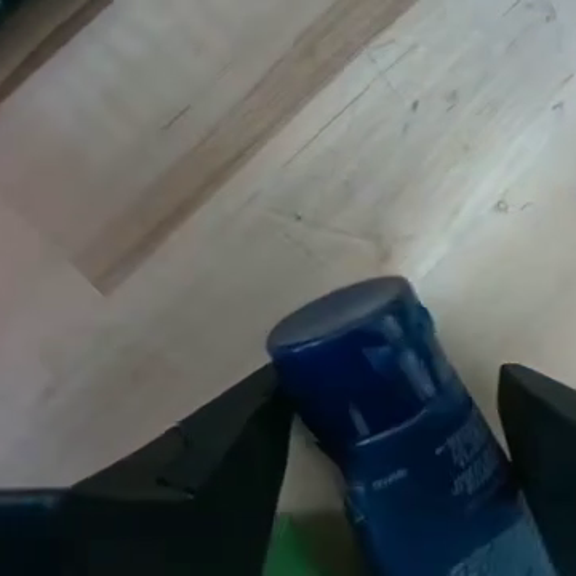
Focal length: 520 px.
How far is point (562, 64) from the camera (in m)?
0.11
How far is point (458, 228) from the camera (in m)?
0.11
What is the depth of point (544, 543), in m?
0.09
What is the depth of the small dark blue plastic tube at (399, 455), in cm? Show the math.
Physical span: about 2.7 cm
Opposite edges: (346, 484), (481, 413)
Span in the image = sqrt((481 - 346)^2 + (484 - 413)^2) = 153 px
Distance = focal length * physical span / span in the image = 520 * 2.7 / 153 = 9.2 cm
